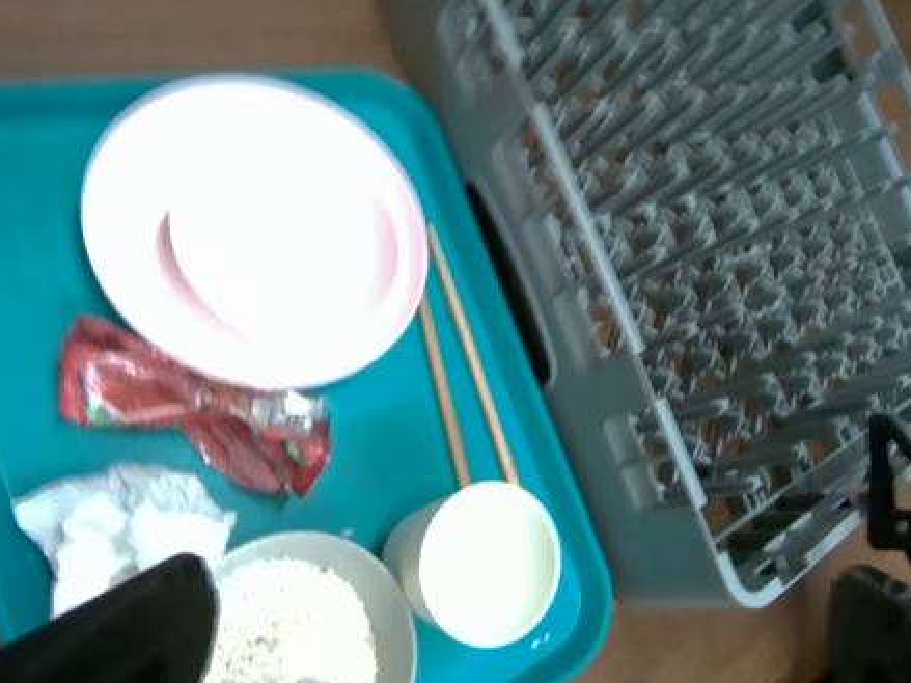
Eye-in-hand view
From the hand's current position, the cup located at (474, 559) is to the left.
The forward distance from the fingertips along the approach axis to the red shiny wrapper located at (258, 432) is 8.9 inches.
The cup located at (474, 559) lies ahead of the gripper tips, along the gripper axis, by 6.9 inches.
The horizontal offset in the image from the tool tip to the red shiny wrapper located at (258, 432) is 5.5 inches left.
